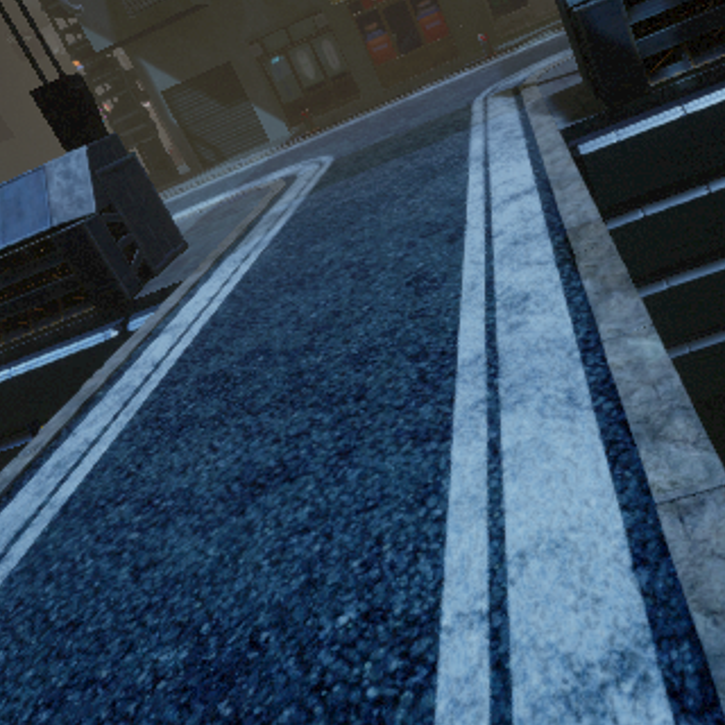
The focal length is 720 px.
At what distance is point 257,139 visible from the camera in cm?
2094

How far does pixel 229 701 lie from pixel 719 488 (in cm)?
193

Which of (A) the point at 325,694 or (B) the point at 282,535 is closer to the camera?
(A) the point at 325,694

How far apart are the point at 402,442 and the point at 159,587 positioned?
1327mm

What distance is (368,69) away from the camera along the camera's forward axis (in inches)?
760

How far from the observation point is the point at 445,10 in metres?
18.2

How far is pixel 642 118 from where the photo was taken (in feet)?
24.4

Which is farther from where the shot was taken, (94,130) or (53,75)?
(53,75)

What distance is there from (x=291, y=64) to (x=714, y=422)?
15.6m

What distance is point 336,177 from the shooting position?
1134 centimetres

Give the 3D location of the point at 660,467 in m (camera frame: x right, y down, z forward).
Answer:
(1.15, 0.39, 2.77)

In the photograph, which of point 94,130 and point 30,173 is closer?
point 30,173

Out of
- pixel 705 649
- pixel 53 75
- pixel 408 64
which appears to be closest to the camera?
pixel 705 649

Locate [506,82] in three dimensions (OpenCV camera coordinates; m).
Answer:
(2.65, -5.14, 12.46)

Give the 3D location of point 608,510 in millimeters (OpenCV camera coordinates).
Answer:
(950, 550, 2798)

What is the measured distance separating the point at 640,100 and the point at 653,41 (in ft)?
2.13

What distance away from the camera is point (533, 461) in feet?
10.5

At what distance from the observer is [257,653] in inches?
120

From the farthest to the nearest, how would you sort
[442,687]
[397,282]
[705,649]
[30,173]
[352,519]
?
[30,173]
[397,282]
[352,519]
[442,687]
[705,649]

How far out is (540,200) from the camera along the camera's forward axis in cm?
618

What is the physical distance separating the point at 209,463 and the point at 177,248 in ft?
23.8

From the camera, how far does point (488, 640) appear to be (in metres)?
2.56

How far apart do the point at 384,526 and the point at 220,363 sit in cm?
316
